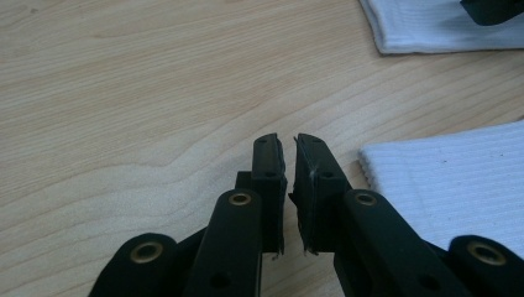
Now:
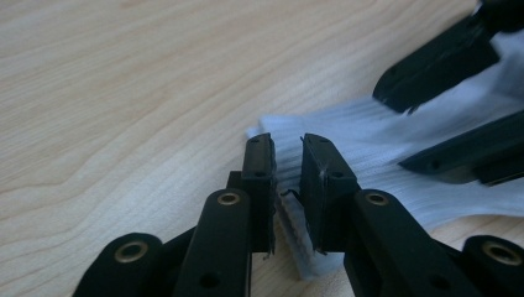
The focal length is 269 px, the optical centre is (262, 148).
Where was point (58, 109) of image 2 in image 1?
[163, 92]
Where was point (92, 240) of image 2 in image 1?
[193, 228]
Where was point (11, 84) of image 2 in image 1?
[120, 63]
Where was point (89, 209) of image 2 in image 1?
[191, 196]
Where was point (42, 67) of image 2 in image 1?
[149, 50]
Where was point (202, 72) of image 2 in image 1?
[305, 76]
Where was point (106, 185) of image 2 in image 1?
[209, 174]
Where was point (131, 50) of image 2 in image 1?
[234, 44]
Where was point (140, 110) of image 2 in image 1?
[243, 105]
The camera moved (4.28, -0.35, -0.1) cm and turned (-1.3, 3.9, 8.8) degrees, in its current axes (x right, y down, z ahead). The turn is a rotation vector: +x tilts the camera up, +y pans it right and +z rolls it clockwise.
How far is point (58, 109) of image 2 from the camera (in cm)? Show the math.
Match in image 1: (163, 92)
Lens distortion: small
Without the rotation = (163, 92) rotated by (1.3, -3.9, -8.8) degrees = (133, 102)
Shift in x = 133 - 58 = 75 px
Pixels from centre = 133 - 262 = -129 px
Depth = (focal length × move right - pixels from centre × move ahead) / shift = (269 × 4.28 - (-129) × (-0.1)) / 75 = (1151.32 - 12.9) / 75 = 1138.42 / 75 = 15.2 cm
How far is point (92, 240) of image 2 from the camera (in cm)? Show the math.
Match in image 1: (193, 228)
Lens distortion: small
Without the rotation = (193, 228) rotated by (1.3, -3.9, -8.8) degrees = (187, 234)
Shift in x = 187 - 92 = 95 px
Pixels from centre = 187 - 262 = -75 px
Depth = (focal length × move right - pixels from centre × move ahead) / shift = (269 × 4.28 - (-75) × (-0.1)) / 95 = (1151.32 - 7.5) / 95 = 1143.82 / 95 = 12.0 cm
